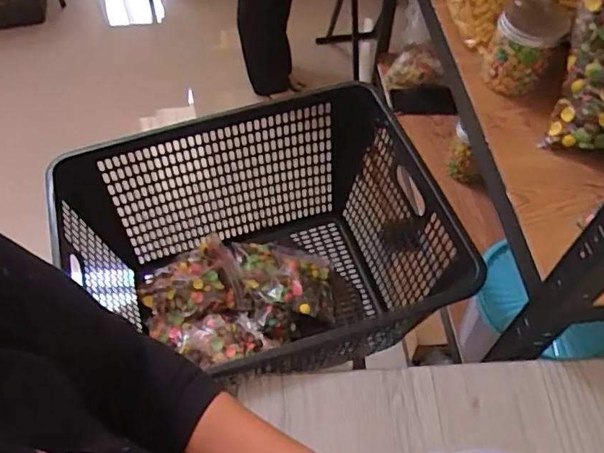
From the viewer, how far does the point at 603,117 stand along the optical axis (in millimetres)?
717

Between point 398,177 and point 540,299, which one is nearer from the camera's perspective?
point 540,299

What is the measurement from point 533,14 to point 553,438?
1.826ft

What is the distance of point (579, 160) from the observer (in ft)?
2.503

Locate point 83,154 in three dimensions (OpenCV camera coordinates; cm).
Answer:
(-34.2, -11.2, 82.4)

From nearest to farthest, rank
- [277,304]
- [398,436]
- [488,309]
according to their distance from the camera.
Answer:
[398,436], [488,309], [277,304]

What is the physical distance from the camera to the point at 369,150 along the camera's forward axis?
0.962 meters

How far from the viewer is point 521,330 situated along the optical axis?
28.41 inches

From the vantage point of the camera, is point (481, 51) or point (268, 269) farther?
point (268, 269)

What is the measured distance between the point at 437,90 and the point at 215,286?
2.438ft

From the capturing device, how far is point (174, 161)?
0.929 m

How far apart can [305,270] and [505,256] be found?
352 millimetres

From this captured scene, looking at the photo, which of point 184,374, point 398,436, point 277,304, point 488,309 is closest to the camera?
point 184,374

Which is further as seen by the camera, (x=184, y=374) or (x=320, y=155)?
(x=320, y=155)

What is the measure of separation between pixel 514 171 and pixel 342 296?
42.9 cm

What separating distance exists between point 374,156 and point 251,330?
37.6cm

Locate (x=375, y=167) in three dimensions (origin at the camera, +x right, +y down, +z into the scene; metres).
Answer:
(0.128, -0.105, 0.973)

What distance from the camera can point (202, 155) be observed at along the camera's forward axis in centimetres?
94.3

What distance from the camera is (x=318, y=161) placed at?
1040 millimetres

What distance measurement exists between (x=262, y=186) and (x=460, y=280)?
18.04 inches

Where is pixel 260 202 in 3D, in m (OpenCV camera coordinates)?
(-0.085, -0.049, 1.084)

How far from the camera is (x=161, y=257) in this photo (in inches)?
41.79

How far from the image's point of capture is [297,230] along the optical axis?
1.137 m
